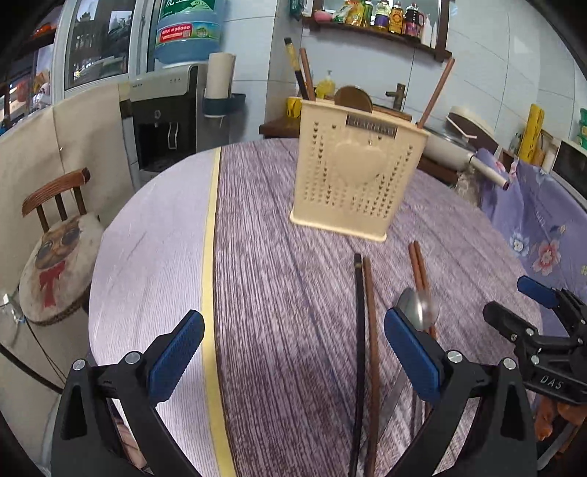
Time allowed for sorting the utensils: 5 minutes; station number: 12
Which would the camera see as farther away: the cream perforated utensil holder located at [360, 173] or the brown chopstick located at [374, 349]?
cream perforated utensil holder
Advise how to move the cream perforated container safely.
Keep it upright and grip it firmly so the utensils inside don't tip out.
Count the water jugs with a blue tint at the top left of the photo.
There is one blue-tinted water jug.
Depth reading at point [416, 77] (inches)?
30.7
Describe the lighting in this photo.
The scene is brightly and fairly evenly lit, so the tabletop is easy to see.
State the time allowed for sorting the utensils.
5 minutes
